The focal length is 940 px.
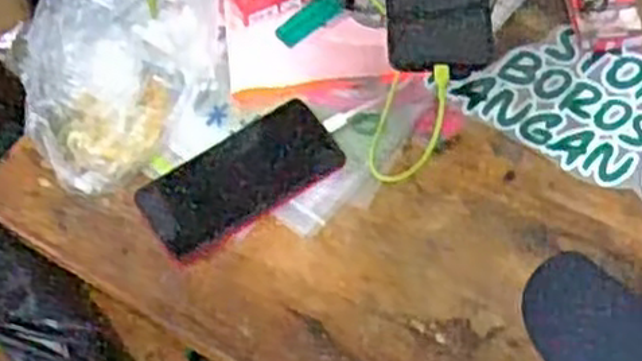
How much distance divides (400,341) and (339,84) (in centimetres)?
23.7

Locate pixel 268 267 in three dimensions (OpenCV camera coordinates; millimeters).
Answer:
(-38, 64, 697)

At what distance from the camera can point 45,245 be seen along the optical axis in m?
0.742

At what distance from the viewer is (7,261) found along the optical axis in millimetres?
750

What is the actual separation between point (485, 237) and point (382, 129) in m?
0.120

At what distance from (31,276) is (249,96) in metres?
0.227

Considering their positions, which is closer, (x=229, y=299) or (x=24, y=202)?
(x=229, y=299)

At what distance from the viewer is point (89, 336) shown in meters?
0.784

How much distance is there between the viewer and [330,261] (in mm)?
697

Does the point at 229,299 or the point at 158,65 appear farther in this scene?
the point at 158,65

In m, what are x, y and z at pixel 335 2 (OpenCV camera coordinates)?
(0.013, -0.153, 0.826)

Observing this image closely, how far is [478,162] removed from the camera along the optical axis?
29.12 inches

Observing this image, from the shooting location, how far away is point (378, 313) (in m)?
0.670

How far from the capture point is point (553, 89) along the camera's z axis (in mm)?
771

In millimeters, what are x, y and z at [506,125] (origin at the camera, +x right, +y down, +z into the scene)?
(149, -44, 756)

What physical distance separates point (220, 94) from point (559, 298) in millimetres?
374

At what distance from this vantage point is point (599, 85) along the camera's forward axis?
767mm

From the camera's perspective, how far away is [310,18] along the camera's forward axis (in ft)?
2.700

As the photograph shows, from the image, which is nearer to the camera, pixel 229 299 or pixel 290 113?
pixel 229 299

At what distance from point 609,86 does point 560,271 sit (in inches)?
11.85

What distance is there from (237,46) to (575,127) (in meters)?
0.289
